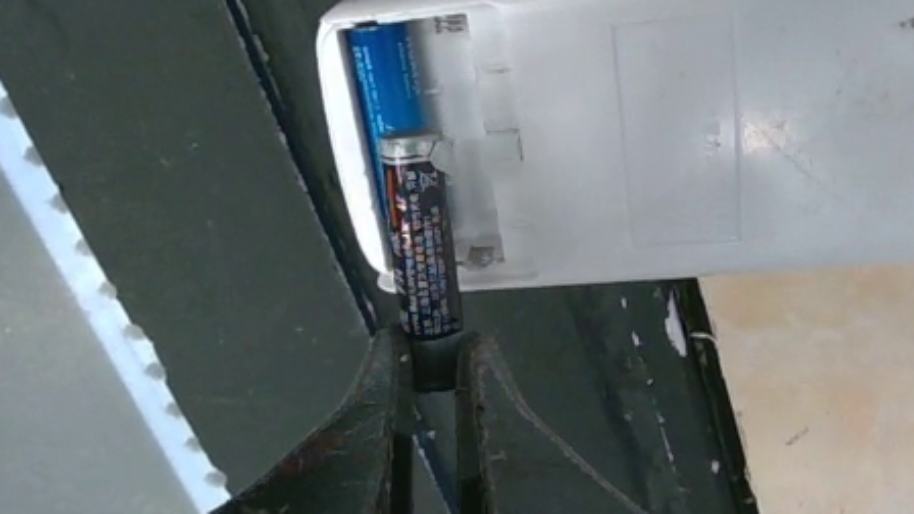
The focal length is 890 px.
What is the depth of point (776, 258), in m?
0.146
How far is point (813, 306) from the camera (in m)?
0.169
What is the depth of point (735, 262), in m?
0.148
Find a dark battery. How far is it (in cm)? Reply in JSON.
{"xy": [415, 188], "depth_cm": 13.2}
